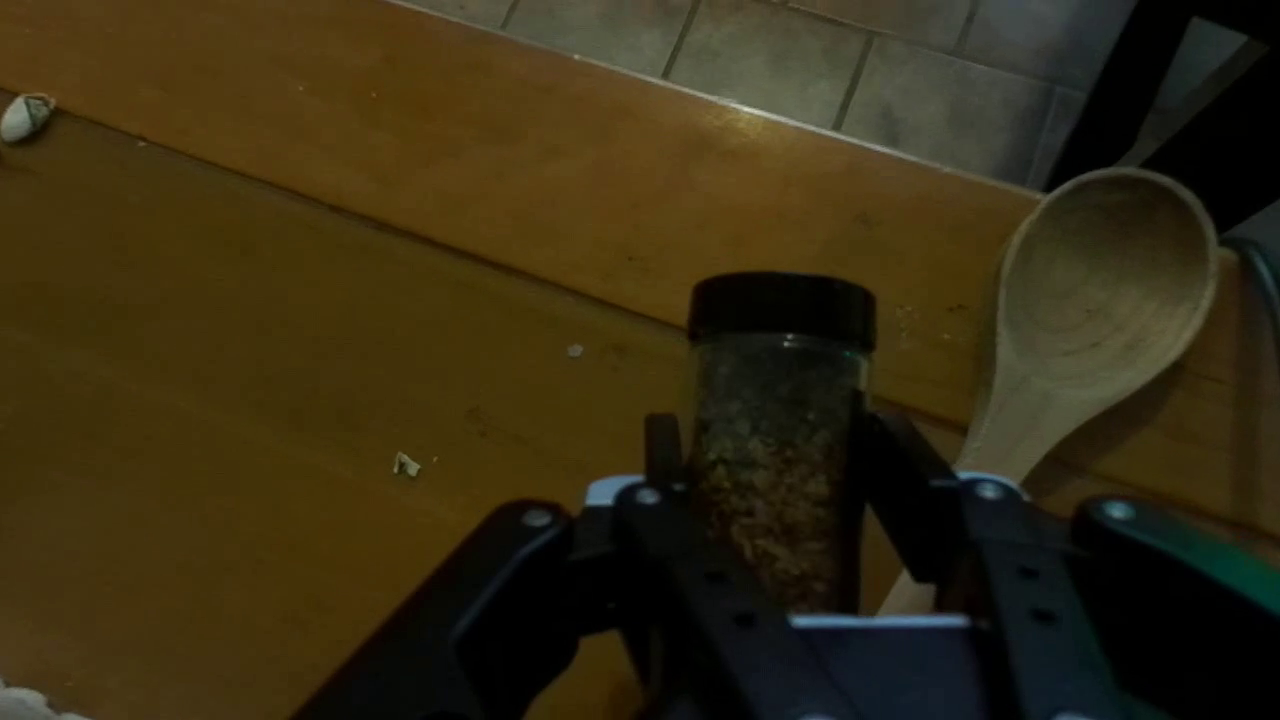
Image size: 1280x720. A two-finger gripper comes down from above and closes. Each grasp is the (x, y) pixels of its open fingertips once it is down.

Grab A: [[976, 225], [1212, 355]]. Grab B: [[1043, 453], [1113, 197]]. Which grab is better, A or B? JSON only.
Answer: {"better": "A", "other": "too_narrow"}

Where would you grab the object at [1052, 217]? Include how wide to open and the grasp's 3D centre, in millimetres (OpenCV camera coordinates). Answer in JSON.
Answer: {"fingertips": [[944, 299], [1225, 365]], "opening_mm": 78, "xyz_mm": [126, -10, 212]}

